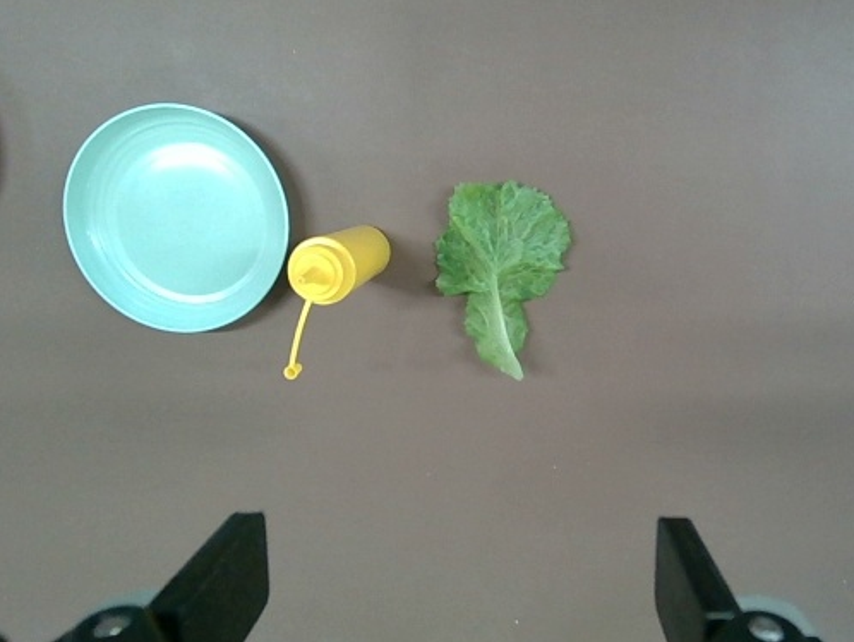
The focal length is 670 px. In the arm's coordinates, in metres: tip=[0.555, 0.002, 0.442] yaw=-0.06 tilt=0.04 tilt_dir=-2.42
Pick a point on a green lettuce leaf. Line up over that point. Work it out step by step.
Green lettuce leaf: at (503, 265)
Going straight down, the gripper lands at: (509, 287)
Error right in the image ≈ -0.004 m
Error up in the image ≈ 0.022 m
Image right, in the arm's axes = (cos(yaw), sin(yaw)) = (cos(-0.06), sin(-0.06)) = (0.998, -0.060)
Image up, in the arm's axes = (-sin(yaw), cos(yaw)) = (0.060, 0.998)
Move = error right · image right + error up · image up = -0.004 · (0.998, -0.060) + 0.022 · (0.060, 0.998) = (-0.003, 0.022) m
Target = tip + move = (0.555, 0.002) + (-0.003, 0.022) = (0.552, 0.024) m
Distance to move = √((-0.003)² + 0.022²) = 0.022 m
Lined up before the move (within 0.02 m)? 0.022 ≥ 0.02, so no
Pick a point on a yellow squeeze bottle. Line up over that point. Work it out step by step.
Yellow squeeze bottle: at (338, 265)
Going straight down, the gripper lands at: (509, 287)
Error right in the image ≈ -0.112 m
Error up in the image ≈ 0.036 m
Image right, in the arm's axes = (cos(yaw), sin(yaw)) = (cos(-0.06), sin(-0.06)) = (0.998, -0.060)
Image up, in the arm's axes = (-sin(yaw), cos(yaw)) = (0.060, 0.998)
Move = error right · image right + error up · image up = -0.112 · (0.998, -0.060) + 0.036 · (0.060, 0.998) = (-0.110, 0.043) m
Target = tip + move = (0.555, 0.002) + (-0.110, 0.043) = (0.445, 0.045) m
Distance to move = √((-0.110)² + 0.043²) = 0.118 m
Lined up before the move (within 0.02 m)? 0.118 ≥ 0.02, so no
